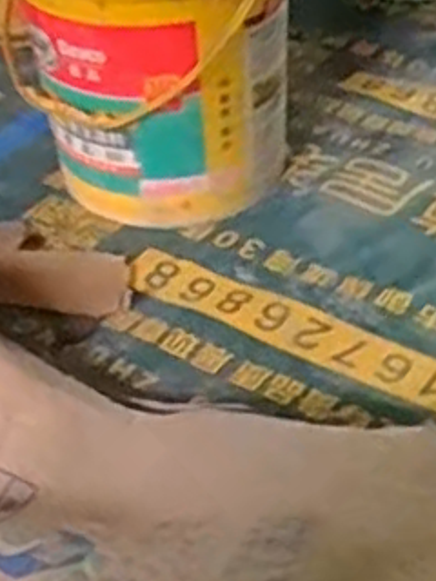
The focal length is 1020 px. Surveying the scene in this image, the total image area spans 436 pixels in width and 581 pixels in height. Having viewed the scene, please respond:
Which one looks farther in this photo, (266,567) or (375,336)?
(375,336)

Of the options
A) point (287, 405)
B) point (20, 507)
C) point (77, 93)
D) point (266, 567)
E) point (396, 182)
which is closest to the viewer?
point (266, 567)

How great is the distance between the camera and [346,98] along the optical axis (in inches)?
55.93

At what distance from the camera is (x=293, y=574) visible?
666 millimetres

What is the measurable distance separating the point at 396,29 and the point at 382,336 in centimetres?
72.1

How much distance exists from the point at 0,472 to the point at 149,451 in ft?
0.410

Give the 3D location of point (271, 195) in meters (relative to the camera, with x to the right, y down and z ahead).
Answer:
(0.065, -0.114, 1.217)

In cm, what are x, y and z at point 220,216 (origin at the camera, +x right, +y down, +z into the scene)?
(0.4, -8.7, 120.8)

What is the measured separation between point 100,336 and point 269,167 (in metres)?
0.317

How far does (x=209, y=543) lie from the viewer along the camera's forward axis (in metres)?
0.729

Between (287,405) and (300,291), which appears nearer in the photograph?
(287,405)

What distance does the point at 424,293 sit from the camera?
109.2cm

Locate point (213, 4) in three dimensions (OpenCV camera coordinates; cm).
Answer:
(-0.4, -28.9, 103.7)

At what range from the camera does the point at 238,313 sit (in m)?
1.077

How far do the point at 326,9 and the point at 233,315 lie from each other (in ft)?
2.546

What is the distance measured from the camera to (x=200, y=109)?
111.4 centimetres

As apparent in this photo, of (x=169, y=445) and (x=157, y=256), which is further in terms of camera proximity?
(x=157, y=256)

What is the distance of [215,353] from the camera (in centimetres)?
103.2

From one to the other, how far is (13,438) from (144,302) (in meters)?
0.240

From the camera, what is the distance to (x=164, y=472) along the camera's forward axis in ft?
2.840

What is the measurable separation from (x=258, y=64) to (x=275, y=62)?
0.118ft

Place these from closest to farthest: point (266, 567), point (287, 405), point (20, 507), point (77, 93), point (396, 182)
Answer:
point (266, 567)
point (20, 507)
point (287, 405)
point (77, 93)
point (396, 182)

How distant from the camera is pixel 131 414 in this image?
91.0cm
